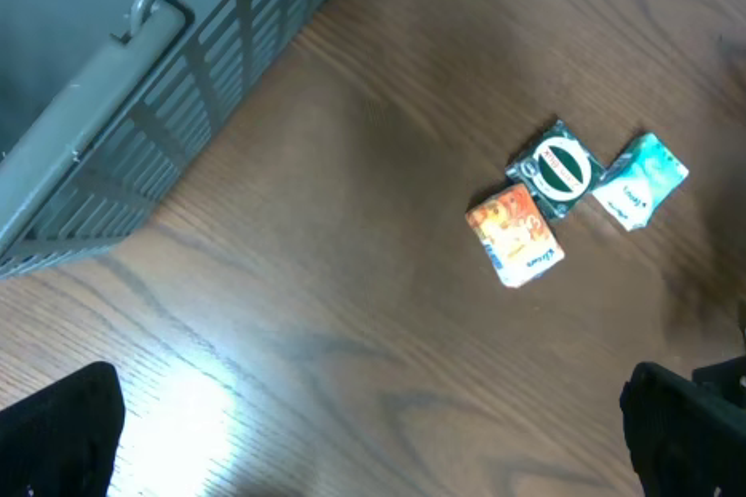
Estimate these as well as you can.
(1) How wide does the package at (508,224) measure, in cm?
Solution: About 5 cm.
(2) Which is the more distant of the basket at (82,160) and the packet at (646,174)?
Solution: The packet.
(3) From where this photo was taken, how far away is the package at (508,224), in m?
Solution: About 0.43 m.
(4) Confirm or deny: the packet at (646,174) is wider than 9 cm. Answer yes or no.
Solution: No.
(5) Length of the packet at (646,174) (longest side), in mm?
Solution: About 76 mm.
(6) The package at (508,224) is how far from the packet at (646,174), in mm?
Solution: About 136 mm.
